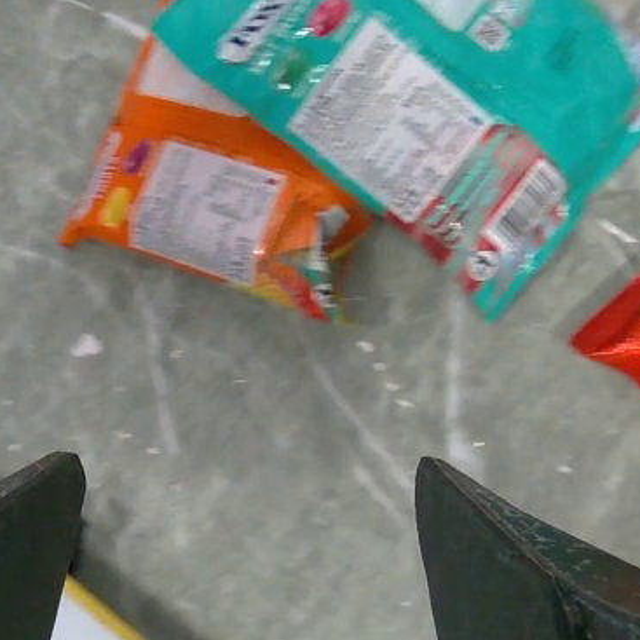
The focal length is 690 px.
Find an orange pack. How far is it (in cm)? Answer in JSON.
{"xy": [196, 189], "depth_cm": 28.3}
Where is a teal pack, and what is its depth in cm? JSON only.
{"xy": [471, 100], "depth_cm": 25.4}
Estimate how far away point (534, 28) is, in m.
0.26
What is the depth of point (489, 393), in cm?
29.0
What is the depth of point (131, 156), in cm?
29.8
